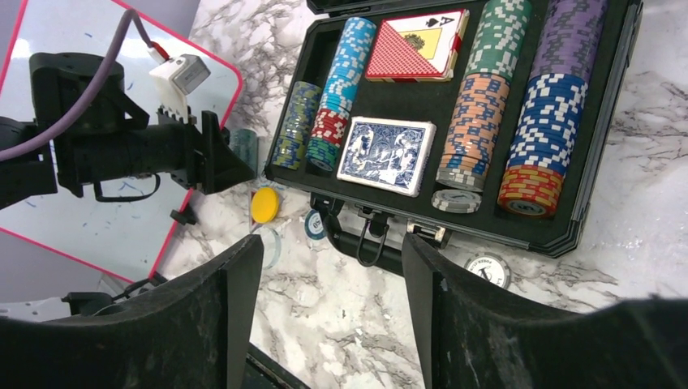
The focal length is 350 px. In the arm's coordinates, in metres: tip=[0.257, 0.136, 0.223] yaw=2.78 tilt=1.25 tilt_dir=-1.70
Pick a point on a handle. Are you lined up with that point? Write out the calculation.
Handle: pixel (369, 243)
Spot straight below the gripper: (479, 275)
Error right in the image ≈ -0.099 m
Error up in the image ≈ 0.035 m
Image right, in the arm's axes = (cos(yaw), sin(yaw)) = (cos(2.78), sin(2.78)) = (-0.935, 0.354)
Image up, in the arm's axes = (-sin(yaw), cos(yaw)) = (-0.354, -0.935)
Move = error right × image right + error up × image up = -0.099 × (-0.935, 0.354) + 0.035 × (-0.354, -0.935) = (0.080, -0.068) m
Goal = tip + move = (0.257, 0.136) + (0.080, -0.068) = (0.337, 0.068) m
Distance to move = √(0.080² + (-0.068)²) = 0.105 m
Lined up (within 0.02 m)? 0.105 ≥ 0.02, so no
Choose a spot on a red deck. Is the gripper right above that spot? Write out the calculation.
Red deck: pixel (414, 44)
Spot straight below the gripper: (479, 275)
Error right in the image ≈ -0.016 m
Error up in the image ≈ 0.210 m
Image right, in the arm's axes = (cos(yaw), sin(yaw)) = (cos(2.78), sin(2.78)) = (-0.935, 0.354)
Image up, in the arm's axes = (-sin(yaw), cos(yaw)) = (-0.354, -0.935)
Move = error right × image right + error up × image up = -0.016 × (-0.935, 0.354) + 0.210 × (-0.354, -0.935) = (-0.059, -0.202) m
Goal = tip + move = (0.257, 0.136) + (-0.059, -0.202) = (0.198, -0.066) m
Distance to move = √((-0.059)² + (-0.202)²) = 0.210 m
Lined up (within 0.02 m)? 0.210 ≥ 0.02, so no
